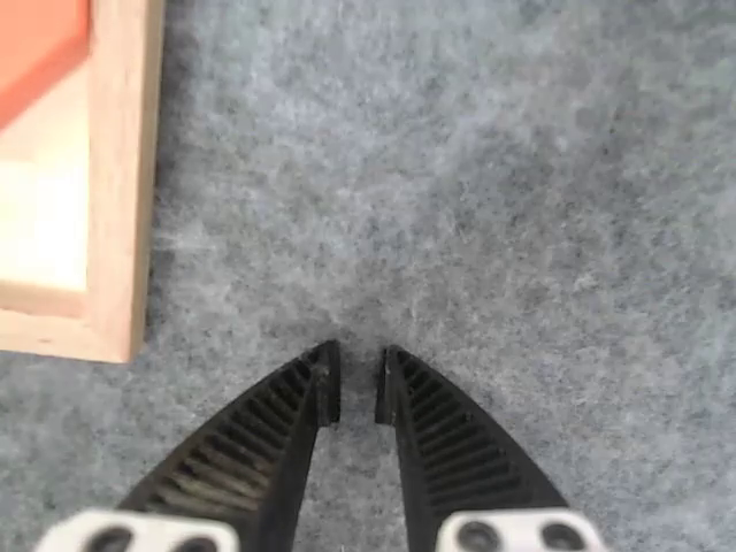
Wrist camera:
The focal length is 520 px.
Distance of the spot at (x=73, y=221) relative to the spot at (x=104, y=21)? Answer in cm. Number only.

3.9

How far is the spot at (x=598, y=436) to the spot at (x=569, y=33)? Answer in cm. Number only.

9.3

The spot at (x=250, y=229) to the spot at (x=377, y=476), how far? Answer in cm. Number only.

6.6

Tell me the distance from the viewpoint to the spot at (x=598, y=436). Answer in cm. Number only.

12.9

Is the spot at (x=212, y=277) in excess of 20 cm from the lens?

No.

